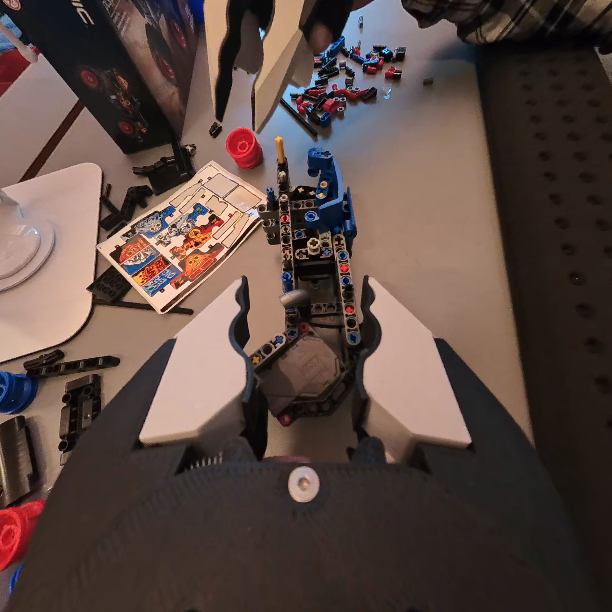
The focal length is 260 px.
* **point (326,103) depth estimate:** 11.0 inches
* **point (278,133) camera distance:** 11.1 inches
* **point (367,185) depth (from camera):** 9.4 inches
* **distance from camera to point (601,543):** 4.6 inches
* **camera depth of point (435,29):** 12.5 inches
